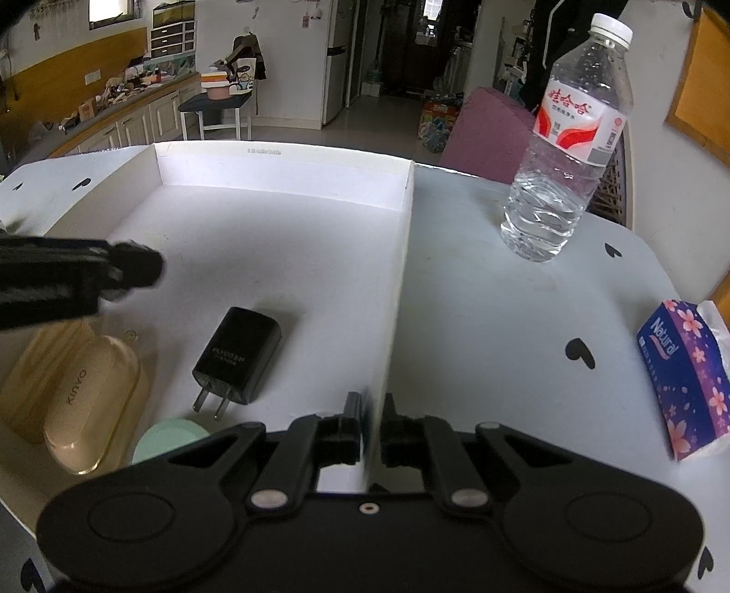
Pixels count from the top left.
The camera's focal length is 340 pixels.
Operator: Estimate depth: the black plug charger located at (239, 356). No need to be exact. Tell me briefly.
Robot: Around 0.16m.
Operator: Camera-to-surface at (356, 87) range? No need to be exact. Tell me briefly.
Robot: It's about 3.17m away.
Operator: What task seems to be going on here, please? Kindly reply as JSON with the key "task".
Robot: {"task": "picking up or placing small items in a white box with a gripper"}
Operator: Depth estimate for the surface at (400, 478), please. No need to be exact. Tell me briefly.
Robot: Roughly 0.14m from the viewpoint.
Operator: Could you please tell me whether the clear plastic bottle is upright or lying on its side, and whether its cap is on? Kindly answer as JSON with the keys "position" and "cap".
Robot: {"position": "upright", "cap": "on"}
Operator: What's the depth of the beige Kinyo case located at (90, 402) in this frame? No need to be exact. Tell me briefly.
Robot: 0.11m, roughly.
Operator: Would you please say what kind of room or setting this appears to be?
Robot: Indoors, in a home
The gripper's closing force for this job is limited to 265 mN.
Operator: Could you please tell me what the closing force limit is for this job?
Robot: 265 mN
